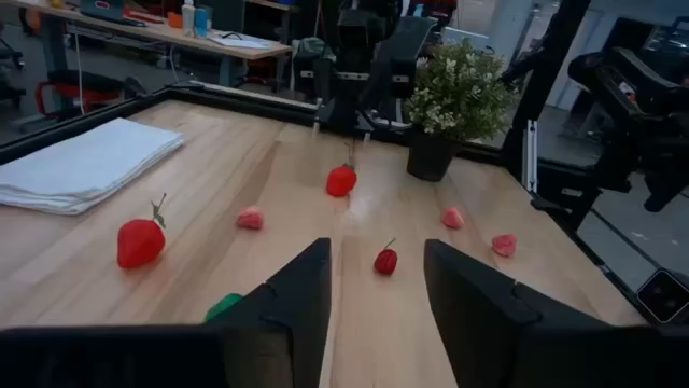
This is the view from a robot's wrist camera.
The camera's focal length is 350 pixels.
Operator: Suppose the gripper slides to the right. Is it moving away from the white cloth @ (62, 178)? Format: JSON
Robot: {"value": true}
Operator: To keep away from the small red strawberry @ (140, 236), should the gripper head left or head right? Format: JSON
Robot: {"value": "right"}
